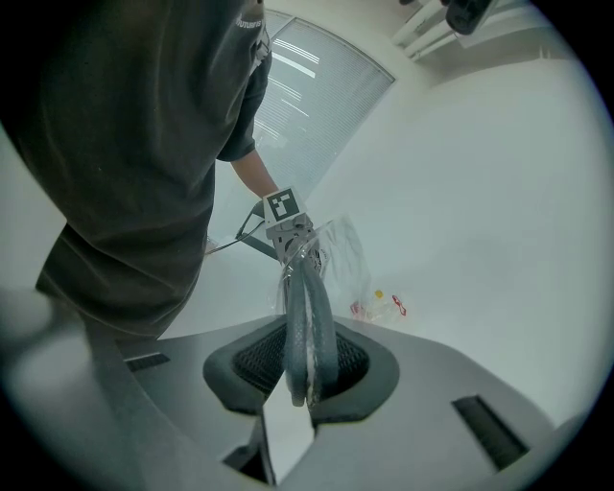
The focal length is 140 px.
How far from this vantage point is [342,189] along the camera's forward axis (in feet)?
3.268

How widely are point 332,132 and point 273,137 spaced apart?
505mm

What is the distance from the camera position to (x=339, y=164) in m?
1.186

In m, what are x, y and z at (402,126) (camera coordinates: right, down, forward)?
(0.620, -0.758, 0.679)

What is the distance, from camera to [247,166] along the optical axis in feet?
1.129

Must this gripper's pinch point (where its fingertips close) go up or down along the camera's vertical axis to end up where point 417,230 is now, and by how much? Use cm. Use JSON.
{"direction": "up", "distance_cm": 10.1}

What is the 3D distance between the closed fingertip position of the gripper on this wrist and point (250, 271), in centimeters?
47.0

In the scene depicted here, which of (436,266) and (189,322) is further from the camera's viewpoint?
(436,266)

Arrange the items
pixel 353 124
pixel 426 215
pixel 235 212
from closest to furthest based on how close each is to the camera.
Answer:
pixel 426 215 → pixel 353 124 → pixel 235 212

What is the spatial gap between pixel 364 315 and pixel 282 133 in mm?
1400

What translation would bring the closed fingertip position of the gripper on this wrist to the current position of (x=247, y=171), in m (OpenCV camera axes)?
(-0.151, -0.247, 0.242)

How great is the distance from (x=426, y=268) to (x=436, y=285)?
0.067 meters

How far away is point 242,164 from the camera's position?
1.120ft

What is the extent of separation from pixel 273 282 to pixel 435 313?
54.8 cm

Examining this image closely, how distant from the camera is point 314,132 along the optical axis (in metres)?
1.061

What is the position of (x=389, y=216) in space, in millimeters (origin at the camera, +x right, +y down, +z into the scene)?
(371, -123, 592)

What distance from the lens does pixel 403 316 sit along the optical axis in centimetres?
36.1

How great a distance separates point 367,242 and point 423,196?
31.1 cm

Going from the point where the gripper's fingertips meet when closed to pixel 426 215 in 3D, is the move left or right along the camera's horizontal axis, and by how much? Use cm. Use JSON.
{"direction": "right", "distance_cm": 44.9}

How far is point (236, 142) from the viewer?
0.295 m

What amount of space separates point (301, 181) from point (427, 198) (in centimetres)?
104.8

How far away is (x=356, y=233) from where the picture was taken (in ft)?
2.385

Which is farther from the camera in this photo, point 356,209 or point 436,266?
point 356,209

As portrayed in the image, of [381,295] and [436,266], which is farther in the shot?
[381,295]

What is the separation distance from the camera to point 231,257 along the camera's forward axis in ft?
1.688

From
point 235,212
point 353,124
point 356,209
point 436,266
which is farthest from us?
point 235,212

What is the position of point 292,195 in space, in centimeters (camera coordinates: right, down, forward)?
(-2.7, -9.6, 27.6)
